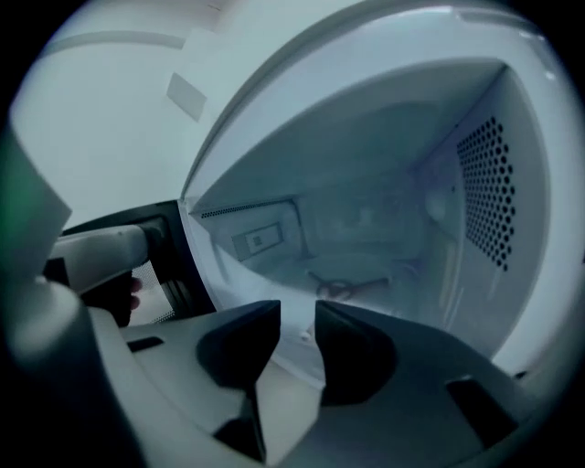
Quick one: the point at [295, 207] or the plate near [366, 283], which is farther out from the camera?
point at [295, 207]
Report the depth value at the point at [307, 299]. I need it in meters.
0.199
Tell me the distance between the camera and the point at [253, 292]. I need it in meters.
0.245
